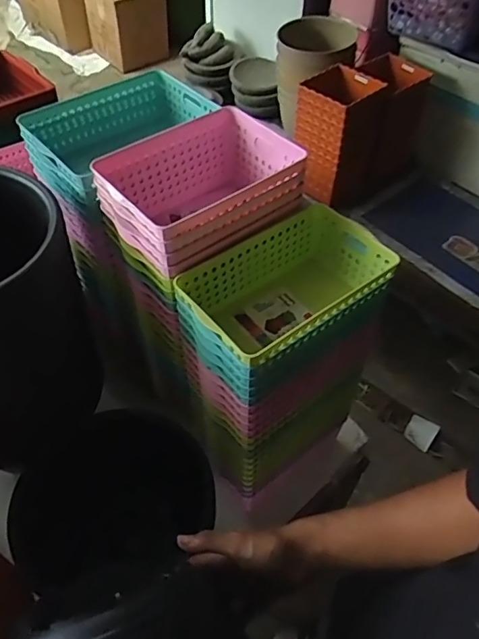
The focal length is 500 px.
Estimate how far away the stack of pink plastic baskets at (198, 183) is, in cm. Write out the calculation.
Edge pixels: (119, 237), (292, 141)
Actual size ≈ 29.6 cm
Size in pixels = sqrt((292 - 119)^2 + (237 - 141)^2) = 198 px
Depth = focal length * actual size / size in pixels = 500 * 29.6 / 198 = 74.7 cm
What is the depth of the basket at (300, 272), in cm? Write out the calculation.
Edge pixels: (203, 326), (369, 232)
Actual size ≈ 27.5 cm
Size in pixels = sqrt((369 - 203)^2 + (326 - 232)^2) = 191 px
Depth = focal length * actual size / size in pixels = 500 * 27.5 / 191 = 72.0 cm
